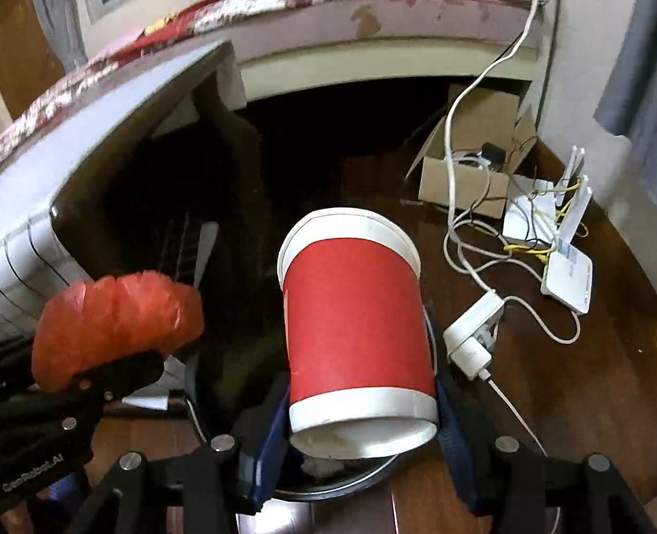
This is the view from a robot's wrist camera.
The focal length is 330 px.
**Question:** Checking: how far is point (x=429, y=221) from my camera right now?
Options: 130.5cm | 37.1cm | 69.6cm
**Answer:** 69.6cm

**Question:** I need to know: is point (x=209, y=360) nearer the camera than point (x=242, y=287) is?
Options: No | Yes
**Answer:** Yes

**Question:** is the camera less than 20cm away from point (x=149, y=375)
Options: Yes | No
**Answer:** Yes

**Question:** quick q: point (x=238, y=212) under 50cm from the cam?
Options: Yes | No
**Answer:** No

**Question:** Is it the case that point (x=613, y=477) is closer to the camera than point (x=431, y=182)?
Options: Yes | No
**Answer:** Yes

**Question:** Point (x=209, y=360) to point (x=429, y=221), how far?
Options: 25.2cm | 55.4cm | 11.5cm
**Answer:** 55.4cm

